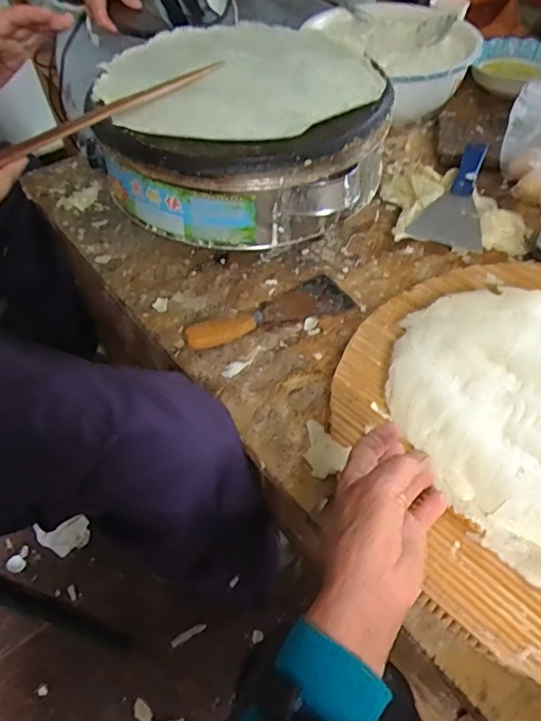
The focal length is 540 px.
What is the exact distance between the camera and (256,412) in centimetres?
54.3

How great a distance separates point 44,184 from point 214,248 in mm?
320

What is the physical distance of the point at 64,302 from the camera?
1007 mm

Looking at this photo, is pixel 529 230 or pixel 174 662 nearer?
pixel 529 230

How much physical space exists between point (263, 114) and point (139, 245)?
0.757ft

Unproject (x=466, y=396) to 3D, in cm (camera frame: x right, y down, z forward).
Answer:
(18.3, 3.4, 50.9)

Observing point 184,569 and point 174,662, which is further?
point 174,662

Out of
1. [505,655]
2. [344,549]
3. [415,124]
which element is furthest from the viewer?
[415,124]

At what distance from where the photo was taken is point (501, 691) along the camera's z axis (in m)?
0.377

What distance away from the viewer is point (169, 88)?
65.6 centimetres

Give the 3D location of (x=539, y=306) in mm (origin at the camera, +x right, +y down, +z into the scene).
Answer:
(289, -58, 585)

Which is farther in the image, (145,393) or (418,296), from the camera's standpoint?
(418,296)

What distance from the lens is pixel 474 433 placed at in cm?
47.7

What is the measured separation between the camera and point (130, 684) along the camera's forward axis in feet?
2.700

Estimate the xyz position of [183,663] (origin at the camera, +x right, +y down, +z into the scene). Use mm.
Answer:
(-135, 470, 844)

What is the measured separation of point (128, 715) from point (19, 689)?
0.175 metres

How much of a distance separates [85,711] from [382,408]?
67.3cm

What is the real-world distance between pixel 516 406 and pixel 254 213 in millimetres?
352

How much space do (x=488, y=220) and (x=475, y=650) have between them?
0.520 meters

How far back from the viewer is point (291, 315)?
0.629 m

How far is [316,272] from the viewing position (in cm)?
68.3

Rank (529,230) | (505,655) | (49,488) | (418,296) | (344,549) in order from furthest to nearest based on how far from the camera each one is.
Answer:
(529,230), (418,296), (49,488), (505,655), (344,549)

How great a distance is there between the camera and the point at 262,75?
693 mm
